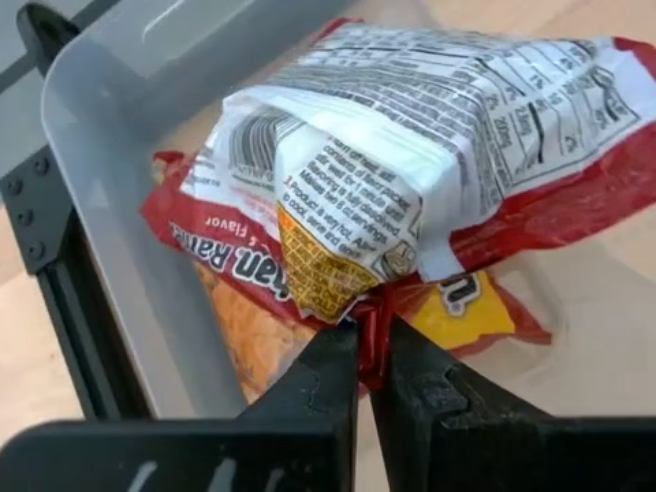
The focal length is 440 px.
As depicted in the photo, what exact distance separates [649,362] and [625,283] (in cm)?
3.1

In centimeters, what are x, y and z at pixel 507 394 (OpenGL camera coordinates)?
(2.6, -2.1, -6.4)

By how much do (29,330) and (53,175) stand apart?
0.093 m

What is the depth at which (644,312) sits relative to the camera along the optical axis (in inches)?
6.72

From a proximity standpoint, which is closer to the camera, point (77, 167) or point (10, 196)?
point (77, 167)

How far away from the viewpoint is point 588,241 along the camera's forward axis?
0.179 meters

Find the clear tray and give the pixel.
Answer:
[116, 82]

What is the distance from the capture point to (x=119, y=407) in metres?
0.207

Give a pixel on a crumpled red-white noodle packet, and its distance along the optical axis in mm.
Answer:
(431, 151), 82 mm

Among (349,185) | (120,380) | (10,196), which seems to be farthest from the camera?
(10,196)

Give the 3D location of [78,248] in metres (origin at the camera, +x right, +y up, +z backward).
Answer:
(-0.129, -0.001, -0.226)

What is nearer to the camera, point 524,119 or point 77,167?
point 524,119

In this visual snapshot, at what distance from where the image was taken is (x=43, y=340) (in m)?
0.247

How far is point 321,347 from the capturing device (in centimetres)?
7.8

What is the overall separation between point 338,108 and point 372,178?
19mm

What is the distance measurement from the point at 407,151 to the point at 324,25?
16.9 cm

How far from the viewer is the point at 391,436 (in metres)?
0.078

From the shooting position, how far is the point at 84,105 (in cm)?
18.5

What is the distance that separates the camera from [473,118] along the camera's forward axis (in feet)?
0.278
